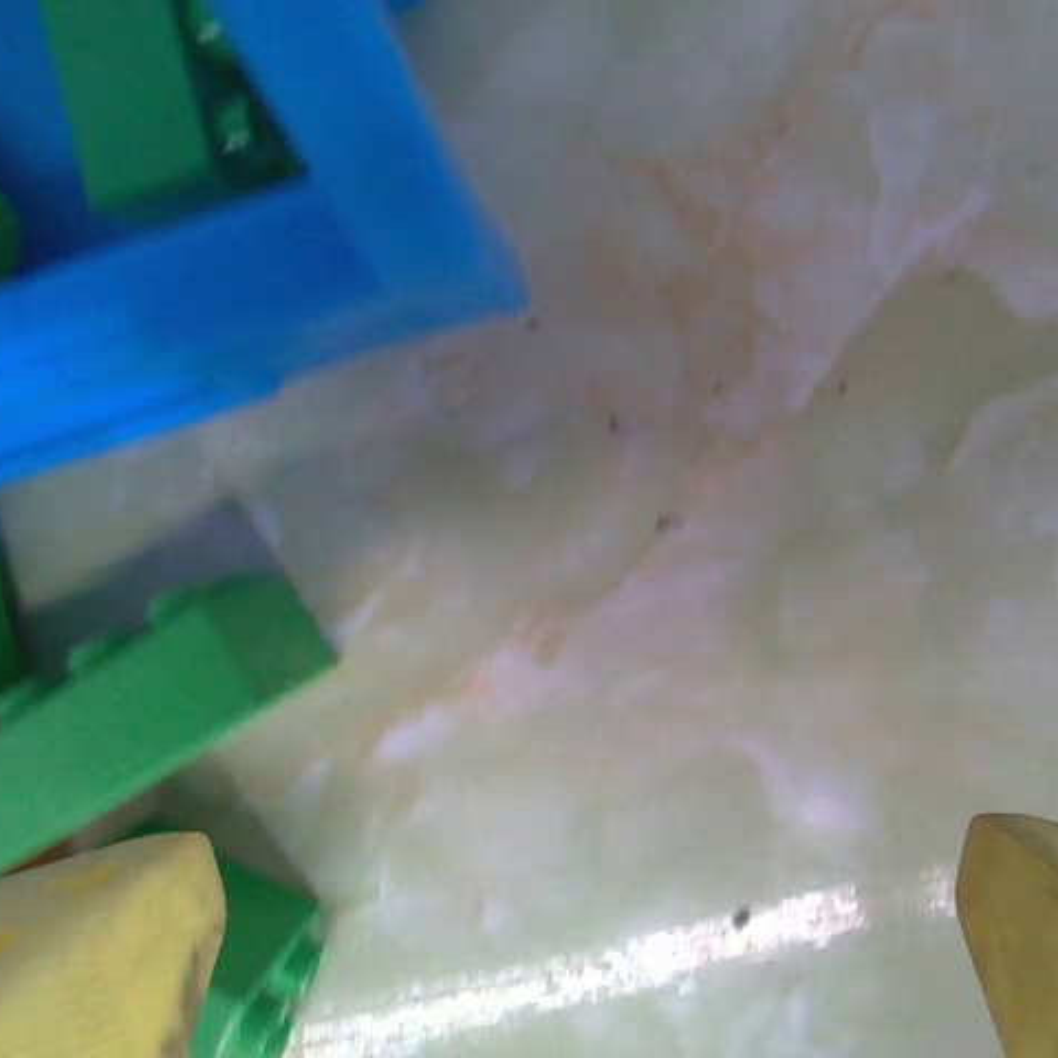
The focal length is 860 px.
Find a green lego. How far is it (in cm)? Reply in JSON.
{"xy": [73, 748], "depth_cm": 13.0}
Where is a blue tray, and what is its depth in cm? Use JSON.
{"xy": [128, 331], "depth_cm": 10.2}
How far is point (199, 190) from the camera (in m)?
0.121
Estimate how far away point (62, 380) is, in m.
0.104
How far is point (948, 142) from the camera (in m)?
0.139
